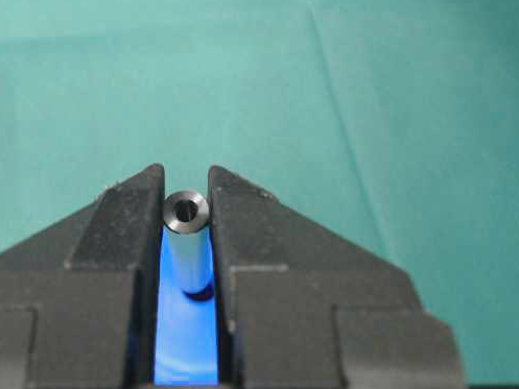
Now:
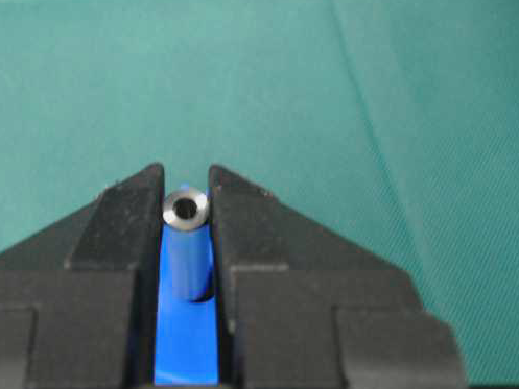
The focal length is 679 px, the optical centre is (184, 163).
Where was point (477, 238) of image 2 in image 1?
[443, 252]
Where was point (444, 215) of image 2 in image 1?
[414, 232]
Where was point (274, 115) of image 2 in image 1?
[267, 142]
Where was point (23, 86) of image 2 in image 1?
[47, 114]
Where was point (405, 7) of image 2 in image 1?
[385, 48]
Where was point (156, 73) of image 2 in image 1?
[164, 104]
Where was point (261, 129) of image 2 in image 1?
[256, 155]
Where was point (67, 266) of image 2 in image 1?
on the gripper
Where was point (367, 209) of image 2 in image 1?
[347, 226]
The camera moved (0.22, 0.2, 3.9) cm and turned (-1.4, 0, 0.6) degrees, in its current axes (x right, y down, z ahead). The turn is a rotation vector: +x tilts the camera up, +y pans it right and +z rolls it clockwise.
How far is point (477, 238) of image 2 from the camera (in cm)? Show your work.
In image 1: (443, 252)
Lens distortion: small
With the camera's turn undone = (443, 252) rotated by (1.4, 0, -0.6) degrees = (443, 232)
Shift in x = 443 - 477 = -34 px
Pixels from centre = 443 - 184 = 259 px
Depth = (focal length * move right - pixels from centre * move ahead) / shift = (679 * 0.22 - 259 * 3.9) / (-34) = (149.38 - 1010.1) / (-34) = -860.72 / (-34) = 25.3 cm
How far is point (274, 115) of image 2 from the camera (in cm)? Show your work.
In image 1: (267, 142)
Lens distortion: small
With the camera's turn undone = (267, 142) rotated by (1.4, 0, -0.6) degrees = (267, 125)
Shift in y = 125 - 115 = 10 px
Pixels from centre = 125 - 163 = -38 px
Depth = (focal length * move down - pixels from centre * move ahead) / shift = (679 * 0.2 - (-38) * 3.9) / 10 = (135.8 - (-148.2)) / 10 = 284 / 10 = 28.4 cm
